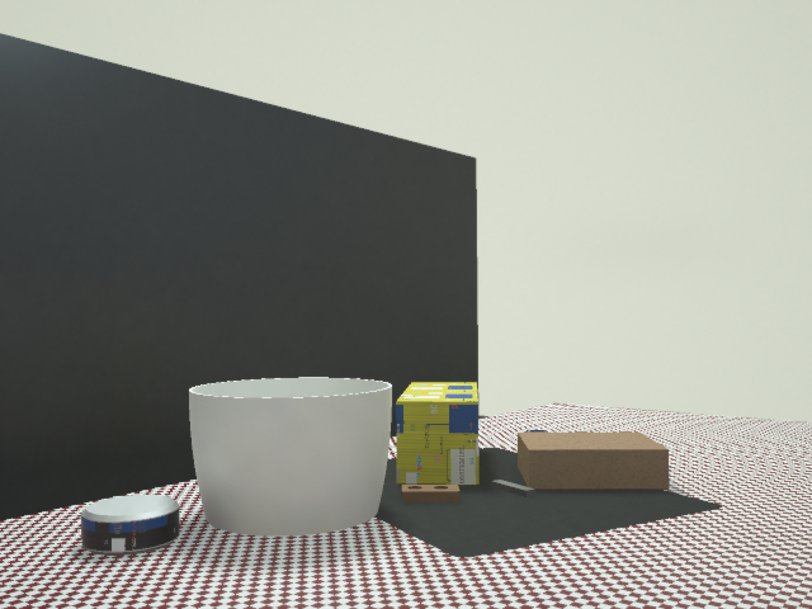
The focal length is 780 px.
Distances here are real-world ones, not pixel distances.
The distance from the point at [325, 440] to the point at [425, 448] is 23.9cm.
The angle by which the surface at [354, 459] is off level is 83 deg.
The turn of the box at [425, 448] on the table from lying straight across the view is 85 deg.
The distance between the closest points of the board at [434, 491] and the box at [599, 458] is 8.8cm.
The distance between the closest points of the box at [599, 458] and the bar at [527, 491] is 1.3cm.
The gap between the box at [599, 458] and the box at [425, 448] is 5.2cm.
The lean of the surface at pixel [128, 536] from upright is 0 deg.
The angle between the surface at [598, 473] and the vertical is 0 deg.
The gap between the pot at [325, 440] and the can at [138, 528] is 3.0cm.
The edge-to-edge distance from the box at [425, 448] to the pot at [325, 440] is 5.9cm.
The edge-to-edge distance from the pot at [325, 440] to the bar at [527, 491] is 14.9cm.
